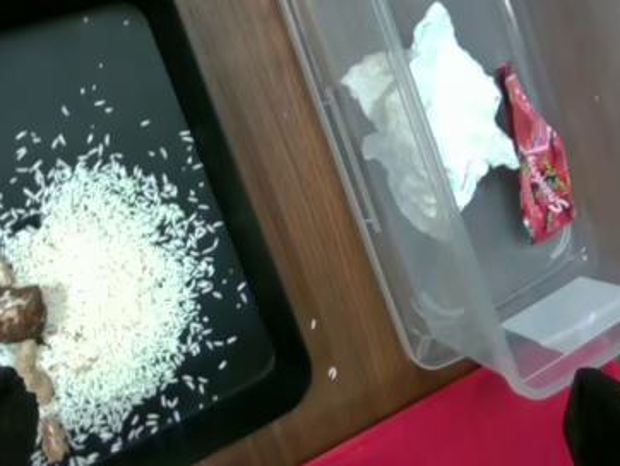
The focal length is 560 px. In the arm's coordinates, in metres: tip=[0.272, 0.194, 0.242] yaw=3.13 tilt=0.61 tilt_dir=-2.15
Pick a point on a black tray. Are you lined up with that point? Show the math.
Black tray: at (69, 33)
Spot straight below the gripper: (148, 272)
Gap right in the image ≈ -0.049 m
Gap up in the image ≈ 0.140 m
Image right, in the arm's axes = (cos(yaw), sin(yaw)) = (cos(3.13), sin(3.13)) = (-1.000, 0.012)
Image up, in the arm's axes = (-sin(yaw), cos(yaw)) = (-0.012, -1.000)
Move = gap right · image right + gap up · image up = -0.049 · (-1.000, 0.012) + 0.140 · (-0.012, -1.000) = (0.047, -0.141) m
New position = tip + move = (0.272, 0.194) + (0.047, -0.141) = (0.319, 0.053) m
Distance to move = √(0.047² + (-0.141)²) = 0.149 m
Lined up (within 0.02 m)? 0.149 ≥ 0.02, so no
